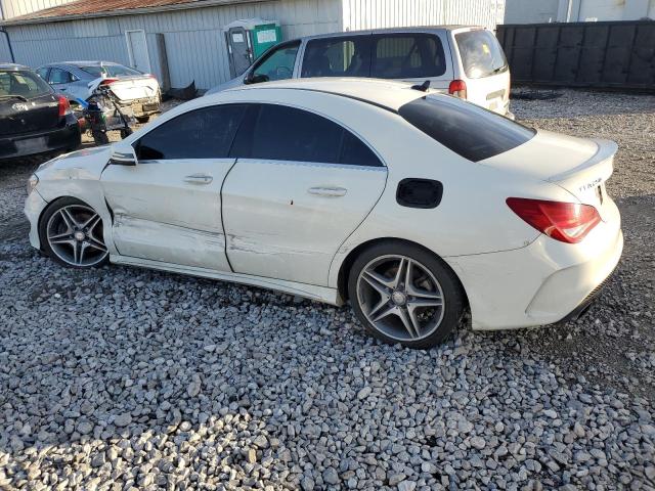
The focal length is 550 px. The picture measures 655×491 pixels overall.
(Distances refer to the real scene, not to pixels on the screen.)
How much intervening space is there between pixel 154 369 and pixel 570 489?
2.38 meters

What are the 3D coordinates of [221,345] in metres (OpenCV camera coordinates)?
(-0.70, 0.66, 3.61)

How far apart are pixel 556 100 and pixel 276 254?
11765 millimetres

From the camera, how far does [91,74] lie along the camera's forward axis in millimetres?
12383

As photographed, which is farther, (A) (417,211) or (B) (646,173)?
(B) (646,173)

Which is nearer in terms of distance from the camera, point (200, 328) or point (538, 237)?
point (538, 237)

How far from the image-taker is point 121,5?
19.1 metres

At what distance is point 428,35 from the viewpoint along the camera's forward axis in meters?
7.11

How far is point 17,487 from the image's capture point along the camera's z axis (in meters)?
2.59

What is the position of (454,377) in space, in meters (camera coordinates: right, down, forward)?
(0.74, 0.77, 3.18)

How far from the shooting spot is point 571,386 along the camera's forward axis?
120 inches

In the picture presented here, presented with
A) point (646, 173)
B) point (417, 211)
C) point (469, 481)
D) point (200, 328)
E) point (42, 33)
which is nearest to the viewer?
point (469, 481)

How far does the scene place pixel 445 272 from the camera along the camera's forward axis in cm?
316

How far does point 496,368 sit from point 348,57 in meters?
5.69

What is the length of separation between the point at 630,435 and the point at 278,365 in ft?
6.31

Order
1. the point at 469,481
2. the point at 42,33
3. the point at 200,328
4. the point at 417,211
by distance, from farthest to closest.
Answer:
the point at 42,33 > the point at 200,328 > the point at 417,211 > the point at 469,481

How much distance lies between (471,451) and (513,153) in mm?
1730

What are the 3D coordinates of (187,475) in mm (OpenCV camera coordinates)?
(-665, 1094, 2615)

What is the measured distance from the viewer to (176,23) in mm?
17062

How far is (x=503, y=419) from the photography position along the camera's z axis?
2840mm

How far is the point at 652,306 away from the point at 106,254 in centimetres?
425

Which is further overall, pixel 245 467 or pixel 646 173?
pixel 646 173

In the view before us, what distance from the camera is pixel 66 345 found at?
12.1ft
